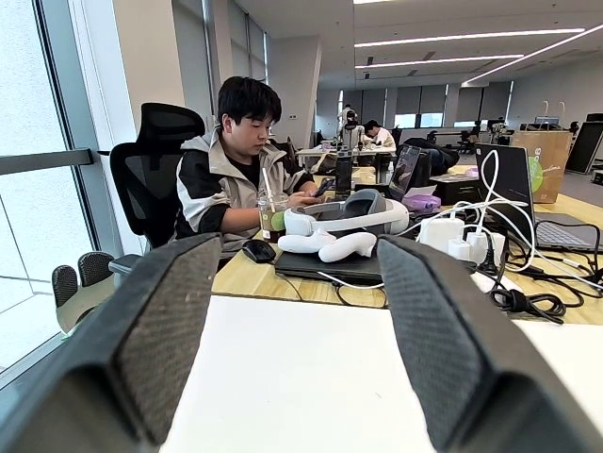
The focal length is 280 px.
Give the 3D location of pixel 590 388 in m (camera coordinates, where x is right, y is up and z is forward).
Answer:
(0.324, -0.172, 0.312)

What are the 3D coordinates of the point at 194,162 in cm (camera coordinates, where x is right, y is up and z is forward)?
(-35.3, 23.9, 96.5)

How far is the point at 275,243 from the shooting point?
777mm

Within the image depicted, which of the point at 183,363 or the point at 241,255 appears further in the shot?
the point at 241,255

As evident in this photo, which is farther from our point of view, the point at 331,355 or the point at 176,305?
the point at 331,355

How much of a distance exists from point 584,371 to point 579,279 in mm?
298

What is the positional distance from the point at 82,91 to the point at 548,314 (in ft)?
5.839

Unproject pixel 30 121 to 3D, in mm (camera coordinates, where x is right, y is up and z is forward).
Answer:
(-1277, 533, 1341)

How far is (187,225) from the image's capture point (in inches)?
41.25

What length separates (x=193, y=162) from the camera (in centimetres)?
96.5

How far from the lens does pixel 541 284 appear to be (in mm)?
545

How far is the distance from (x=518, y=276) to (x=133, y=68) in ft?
5.334

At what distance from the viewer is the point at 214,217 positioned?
926 millimetres

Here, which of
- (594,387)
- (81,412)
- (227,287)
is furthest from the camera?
(227,287)

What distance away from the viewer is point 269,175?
3.771 feet

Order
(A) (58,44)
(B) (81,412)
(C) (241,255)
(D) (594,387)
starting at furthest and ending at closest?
(A) (58,44) > (C) (241,255) > (D) (594,387) > (B) (81,412)

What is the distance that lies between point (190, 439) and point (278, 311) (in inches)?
8.48

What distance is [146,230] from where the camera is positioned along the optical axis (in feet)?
3.604

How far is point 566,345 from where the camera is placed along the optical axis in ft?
1.231

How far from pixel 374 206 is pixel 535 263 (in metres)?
0.364

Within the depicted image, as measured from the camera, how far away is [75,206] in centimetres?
149.9

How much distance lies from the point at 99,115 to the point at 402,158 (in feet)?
4.440

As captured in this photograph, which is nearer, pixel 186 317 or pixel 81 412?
pixel 81 412
